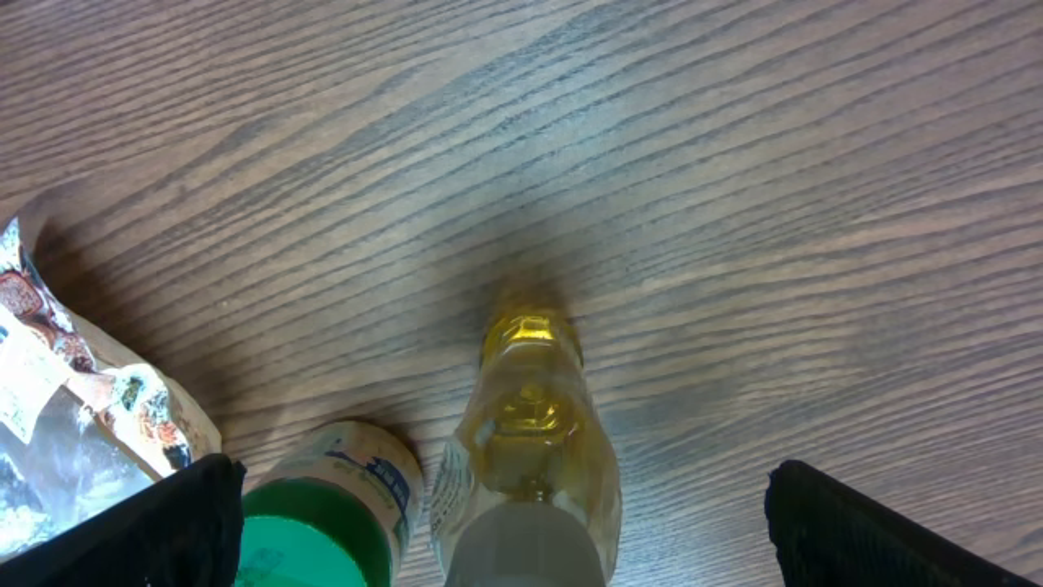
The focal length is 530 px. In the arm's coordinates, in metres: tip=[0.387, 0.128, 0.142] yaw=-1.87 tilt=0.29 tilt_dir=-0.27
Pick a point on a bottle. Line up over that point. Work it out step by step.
Bottle: at (527, 503)
Where the gripper would land: (516, 448)
Error right in the picture ≈ 0.001 m
Error up in the picture ≈ -0.005 m
Picture right, in the arm's axes = (cos(yaw), sin(yaw)) = (cos(-1.87), sin(-1.87)) = (-0.295, -0.956)
Picture up, in the arm's axes = (-sin(yaw), cos(yaw)) = (0.956, -0.295)
Move = error right * picture right + error up * picture up = 0.001 * (-0.295, -0.956) + (-0.005) * (0.956, -0.295) = (-0.005, 0.001) m
Target = tip + move = (0.387, 0.128) + (-0.005, 0.001) = (0.382, 0.129) m
Length of the move = sqrt((-0.005)^2 + 0.001^2) = 0.005 m
Lined up already (within 0.02 m)? 0.005 < 0.02, so yes
